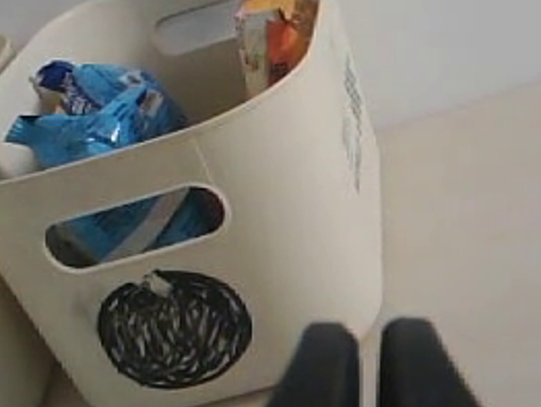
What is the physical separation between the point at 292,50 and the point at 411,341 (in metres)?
0.356

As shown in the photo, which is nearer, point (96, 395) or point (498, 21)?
point (96, 395)

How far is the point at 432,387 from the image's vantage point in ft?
0.324

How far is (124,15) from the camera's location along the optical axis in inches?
25.03

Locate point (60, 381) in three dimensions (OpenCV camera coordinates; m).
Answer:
(-0.108, 0.092, 0.558)

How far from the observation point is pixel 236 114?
1.320 feet

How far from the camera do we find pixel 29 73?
57.5 cm

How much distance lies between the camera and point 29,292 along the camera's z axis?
1.521 feet

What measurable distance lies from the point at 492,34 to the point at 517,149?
0.090m

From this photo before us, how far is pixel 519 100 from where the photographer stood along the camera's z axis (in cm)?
63.3

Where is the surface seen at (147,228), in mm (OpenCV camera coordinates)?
(-57, 11, 489)

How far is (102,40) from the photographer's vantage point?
2.077 ft

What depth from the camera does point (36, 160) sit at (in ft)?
1.737

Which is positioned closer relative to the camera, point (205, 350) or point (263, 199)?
point (263, 199)

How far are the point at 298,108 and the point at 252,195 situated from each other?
0.041 m

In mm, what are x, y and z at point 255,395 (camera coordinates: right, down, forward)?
(-7, 89, 484)

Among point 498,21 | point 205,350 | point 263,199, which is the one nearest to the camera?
point 263,199

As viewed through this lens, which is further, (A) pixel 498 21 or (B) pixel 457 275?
(A) pixel 498 21

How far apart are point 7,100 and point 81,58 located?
8.7cm

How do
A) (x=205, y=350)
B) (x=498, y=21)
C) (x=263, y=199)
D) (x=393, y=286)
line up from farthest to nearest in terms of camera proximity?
(x=498, y=21)
(x=393, y=286)
(x=205, y=350)
(x=263, y=199)

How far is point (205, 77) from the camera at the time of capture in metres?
0.648

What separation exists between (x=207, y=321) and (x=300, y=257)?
0.164ft
